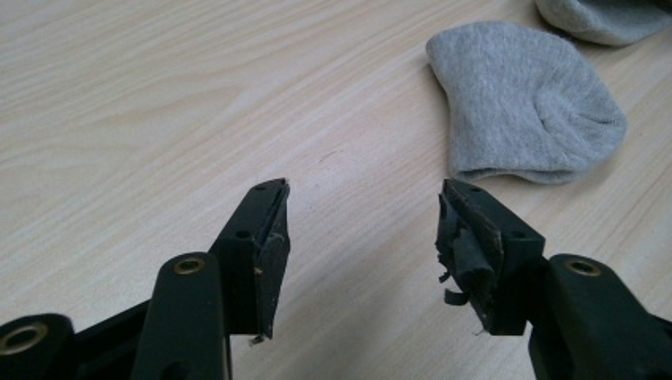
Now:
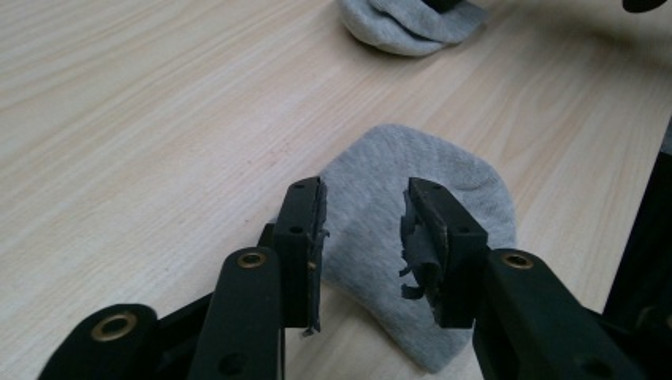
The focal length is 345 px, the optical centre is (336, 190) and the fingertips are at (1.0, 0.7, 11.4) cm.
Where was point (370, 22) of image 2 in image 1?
[581, 8]
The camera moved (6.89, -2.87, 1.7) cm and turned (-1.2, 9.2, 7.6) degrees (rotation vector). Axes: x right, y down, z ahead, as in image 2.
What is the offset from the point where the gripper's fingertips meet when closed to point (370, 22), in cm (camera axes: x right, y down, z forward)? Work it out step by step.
In image 1: (581, 8)
Lens distortion: small
Without the rotation = (581, 8) rotated by (1.2, -9.2, -7.6) degrees = (484, -10)
Parallax in x = 484 − 370 = 114 px
Pixels from centre = 484 − 336 = 148 px
Depth = (focal length × move right − pixels from centre × move ahead) / parallax = (345 × 6.89 − 148 × 1.7) / 114 = (2377.05 − 251.6) / 114 = 2125.45 / 114 = 18.6 cm
Right of the camera = (x − centre x) × depth / focal length = (370 − 336) × 18.6 / 345 = 1.8 cm
Down from the camera = (y − centre y) × depth / focal length = (22 − 190) × 18.6 / 345 = -9.1 cm
From the fingertips = (right, down, depth) − fingertips = (1.8, -9.1, 18.6) − (1.0, 0.7, 11.4) = (0.8, -9.8, 7.2) cm
Would the fingertips close on that exact spot? no
